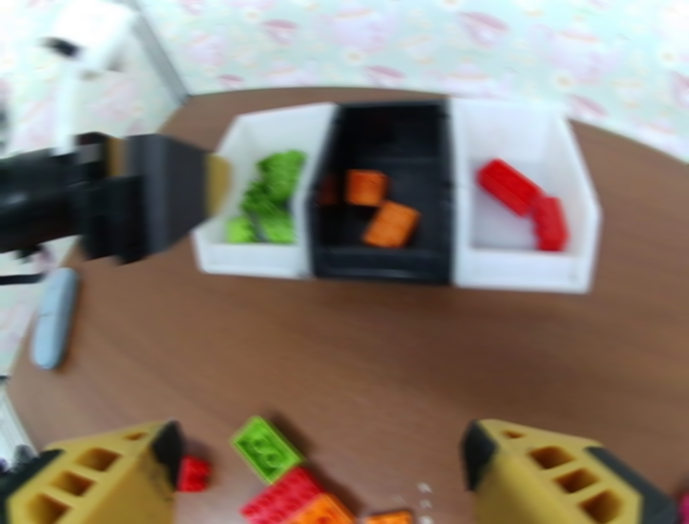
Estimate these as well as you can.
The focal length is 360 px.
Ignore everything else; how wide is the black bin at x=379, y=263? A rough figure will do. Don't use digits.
Eleven centimetres.
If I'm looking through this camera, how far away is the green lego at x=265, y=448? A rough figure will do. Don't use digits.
Twenty-five centimetres.
